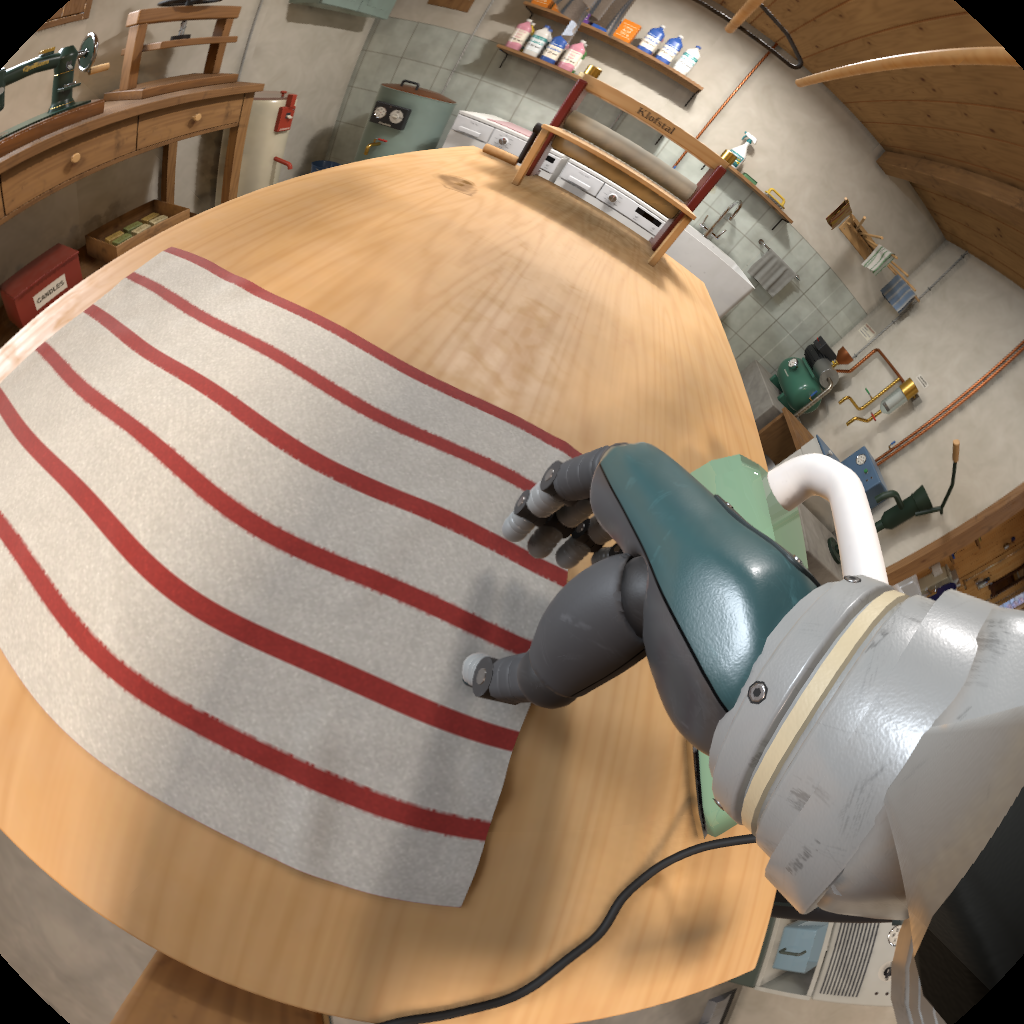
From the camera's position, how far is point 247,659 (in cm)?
14.5

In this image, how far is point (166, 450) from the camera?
0.540 feet

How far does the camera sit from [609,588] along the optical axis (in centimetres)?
9.6

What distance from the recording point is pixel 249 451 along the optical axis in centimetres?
18.9

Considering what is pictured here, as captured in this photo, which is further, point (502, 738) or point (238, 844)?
point (502, 738)

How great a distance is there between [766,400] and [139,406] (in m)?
2.846

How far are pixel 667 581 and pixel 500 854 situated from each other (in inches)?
6.63

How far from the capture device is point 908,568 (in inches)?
49.97

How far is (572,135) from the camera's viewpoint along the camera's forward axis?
613 mm

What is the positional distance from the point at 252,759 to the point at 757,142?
3.058m

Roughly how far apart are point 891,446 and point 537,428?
96.41 inches

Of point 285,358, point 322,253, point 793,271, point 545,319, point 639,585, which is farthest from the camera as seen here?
point 793,271

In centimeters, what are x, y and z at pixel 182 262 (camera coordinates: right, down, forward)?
(-28.1, -21.3, 22.0)

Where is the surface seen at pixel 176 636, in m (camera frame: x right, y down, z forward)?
(-0.150, 0.056, 0.133)

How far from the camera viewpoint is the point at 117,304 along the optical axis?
17.6 cm

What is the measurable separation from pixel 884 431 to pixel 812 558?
1030 mm

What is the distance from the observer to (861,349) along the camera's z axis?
74.98 inches

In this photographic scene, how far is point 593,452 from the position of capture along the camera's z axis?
153 millimetres

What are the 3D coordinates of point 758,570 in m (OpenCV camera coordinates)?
(0.049, 0.012, 0.071)

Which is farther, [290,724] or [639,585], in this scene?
[290,724]

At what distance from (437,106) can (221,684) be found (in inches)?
103.54

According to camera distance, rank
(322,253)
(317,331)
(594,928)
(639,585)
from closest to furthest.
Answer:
(639,585) → (594,928) → (317,331) → (322,253)

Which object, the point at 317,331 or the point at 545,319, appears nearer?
the point at 317,331
